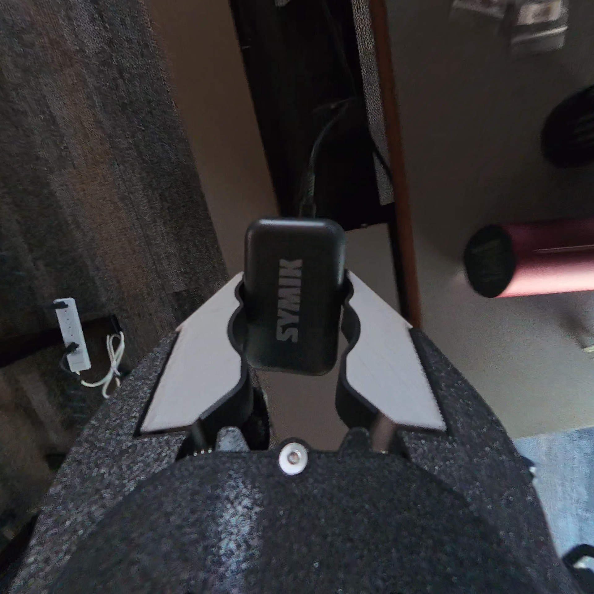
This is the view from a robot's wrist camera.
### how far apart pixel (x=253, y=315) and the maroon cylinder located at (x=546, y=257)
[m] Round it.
approx. 0.21 m

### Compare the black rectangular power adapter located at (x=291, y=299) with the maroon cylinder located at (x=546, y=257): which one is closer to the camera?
the black rectangular power adapter

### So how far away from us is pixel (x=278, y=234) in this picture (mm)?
approx. 110 mm

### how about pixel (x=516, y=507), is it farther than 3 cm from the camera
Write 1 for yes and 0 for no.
1

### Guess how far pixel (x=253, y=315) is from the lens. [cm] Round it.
approx. 12 cm

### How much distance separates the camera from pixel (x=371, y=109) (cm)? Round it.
approx. 21 cm

